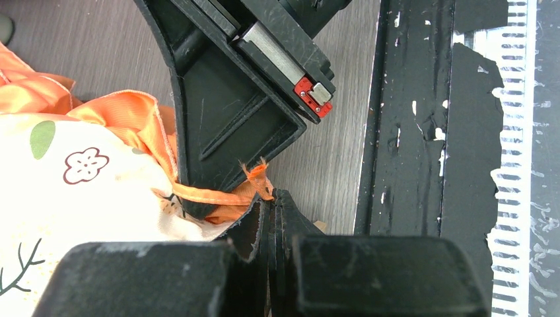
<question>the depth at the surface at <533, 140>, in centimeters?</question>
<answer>Roughly 24.5 centimeters.</answer>
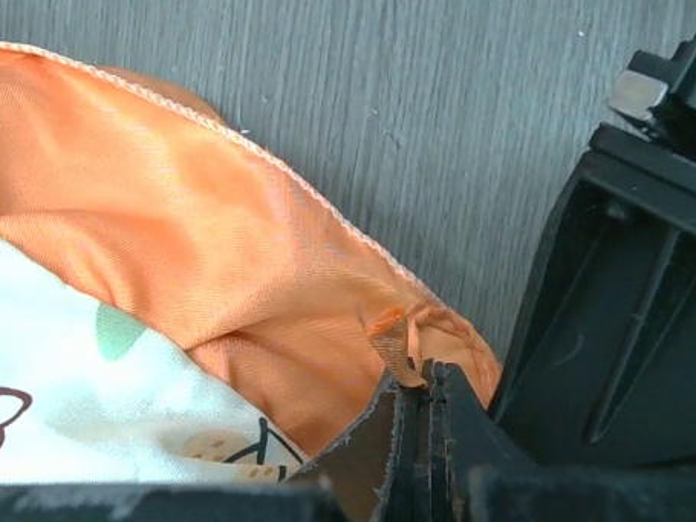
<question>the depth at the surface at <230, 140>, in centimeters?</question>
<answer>Roughly 17.4 centimeters.</answer>
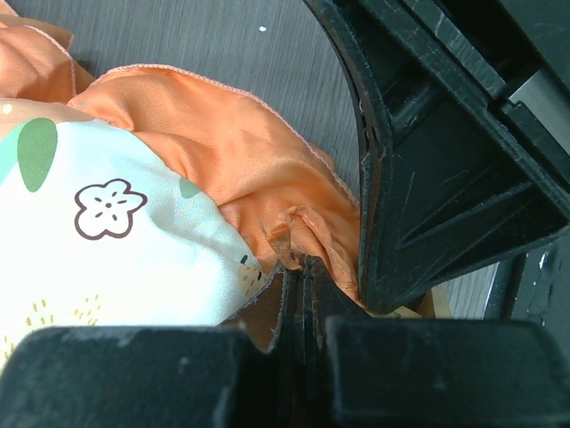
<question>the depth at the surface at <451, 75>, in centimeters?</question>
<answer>Roughly 8.4 centimeters.</answer>
